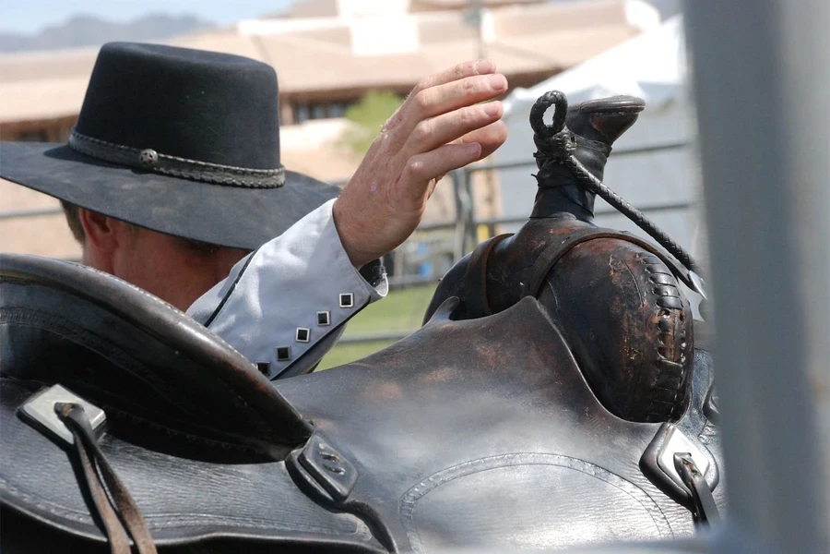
### Tell me the distance between the camera and the braided rope near (563,155).
Roughly 106.6 cm

### Tell me the distance between the camera and pixel (645,423).
Roughly 99.3 cm

### Tell me the distance between the camera and the shirt sleeve near (290,298).
Roughly 121.8 cm

### Tell me the distance between the camera and the rope loop near (553,132).
Roughly 106.5 cm

### Tell me the distance between the camera and the metal buckle near (50,416).
Roughly 82.8 cm

### Tell me the distance between the camera and the hat crown near (184,103).
Roughly 148.5 cm

### Please give distance of the metal buckle near (50,416) from the braided rope near (563,155).
Roughly 43.7 cm

### I want the one farther from the camera, pixel (234,128) or pixel (112,343).
Pixel (234,128)

